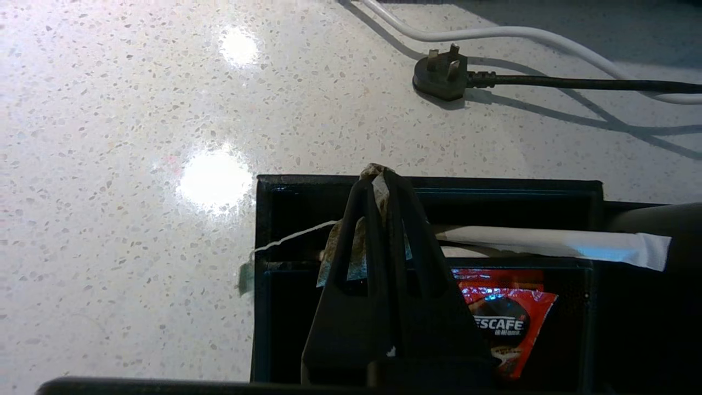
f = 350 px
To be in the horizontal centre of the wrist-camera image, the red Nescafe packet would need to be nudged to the left.
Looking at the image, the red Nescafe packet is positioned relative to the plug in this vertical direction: down.
